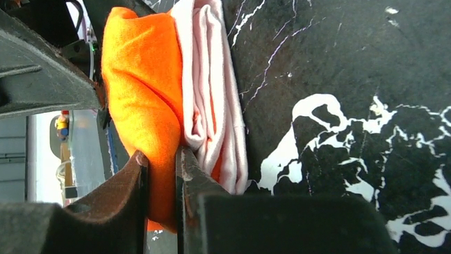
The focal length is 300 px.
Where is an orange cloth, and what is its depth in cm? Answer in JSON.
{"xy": [140, 58], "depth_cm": 13.6}
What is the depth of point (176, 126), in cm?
13.3
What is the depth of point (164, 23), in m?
0.143
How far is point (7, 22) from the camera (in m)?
0.142
